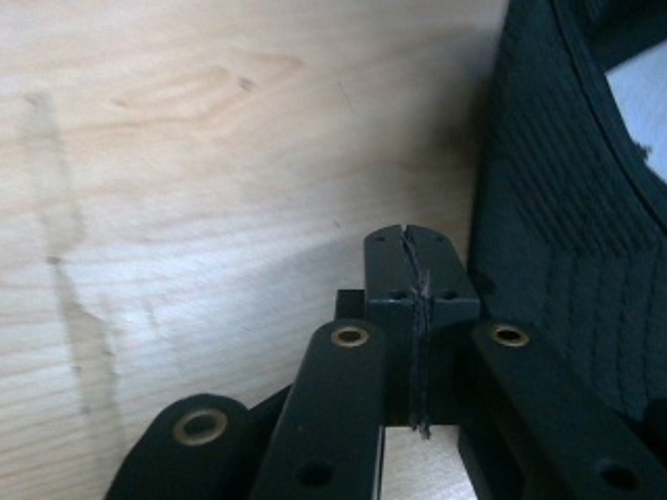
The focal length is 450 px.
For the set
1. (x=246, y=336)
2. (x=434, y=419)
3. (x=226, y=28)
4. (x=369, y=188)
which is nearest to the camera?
(x=434, y=419)

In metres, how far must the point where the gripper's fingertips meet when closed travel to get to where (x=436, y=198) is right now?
0.039

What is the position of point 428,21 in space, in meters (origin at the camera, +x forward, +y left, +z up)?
(0.172, -0.037, 0.088)

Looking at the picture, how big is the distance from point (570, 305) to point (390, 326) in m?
0.065

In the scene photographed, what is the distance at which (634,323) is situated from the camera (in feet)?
0.380

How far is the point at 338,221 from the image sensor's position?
0.136m

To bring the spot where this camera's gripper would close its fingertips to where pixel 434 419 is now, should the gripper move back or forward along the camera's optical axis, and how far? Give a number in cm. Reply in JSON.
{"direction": "back", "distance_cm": 2.7}

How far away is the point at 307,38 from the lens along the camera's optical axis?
0.535ft

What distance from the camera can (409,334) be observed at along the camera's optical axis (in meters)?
0.080

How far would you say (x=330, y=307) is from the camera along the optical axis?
12.5cm

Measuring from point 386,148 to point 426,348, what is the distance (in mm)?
84

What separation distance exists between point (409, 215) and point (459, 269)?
0.053 metres

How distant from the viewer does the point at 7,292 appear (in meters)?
0.120

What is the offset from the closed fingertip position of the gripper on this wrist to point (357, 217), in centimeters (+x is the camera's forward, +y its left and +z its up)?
(2.6, 0.9, 1.2)

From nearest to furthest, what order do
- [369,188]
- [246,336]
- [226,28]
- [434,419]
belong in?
[434,419]
[246,336]
[369,188]
[226,28]

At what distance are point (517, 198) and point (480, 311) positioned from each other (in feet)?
0.206

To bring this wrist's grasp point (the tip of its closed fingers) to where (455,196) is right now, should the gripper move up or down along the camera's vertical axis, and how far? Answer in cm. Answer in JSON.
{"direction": "up", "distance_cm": 1.9}

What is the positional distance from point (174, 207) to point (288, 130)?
1.70 inches

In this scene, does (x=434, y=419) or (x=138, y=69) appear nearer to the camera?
(x=434, y=419)

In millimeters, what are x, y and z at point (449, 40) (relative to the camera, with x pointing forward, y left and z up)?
(170, -44, 80)

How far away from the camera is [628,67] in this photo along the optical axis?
0.160 metres

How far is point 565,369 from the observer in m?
0.064

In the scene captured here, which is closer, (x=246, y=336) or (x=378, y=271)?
(x=378, y=271)

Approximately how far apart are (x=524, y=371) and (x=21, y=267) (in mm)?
124

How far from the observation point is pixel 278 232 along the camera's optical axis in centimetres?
13.3

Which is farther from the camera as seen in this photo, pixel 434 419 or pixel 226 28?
pixel 226 28

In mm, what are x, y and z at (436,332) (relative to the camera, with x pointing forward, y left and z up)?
(79, -18, -15)
